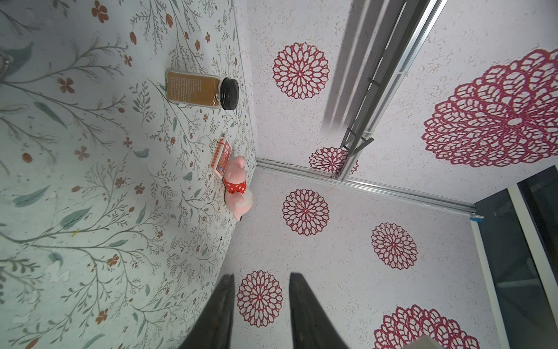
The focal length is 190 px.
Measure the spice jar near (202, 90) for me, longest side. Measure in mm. approx. 109 millimetres
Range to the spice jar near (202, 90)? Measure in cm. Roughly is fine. approx. 29 centimetres
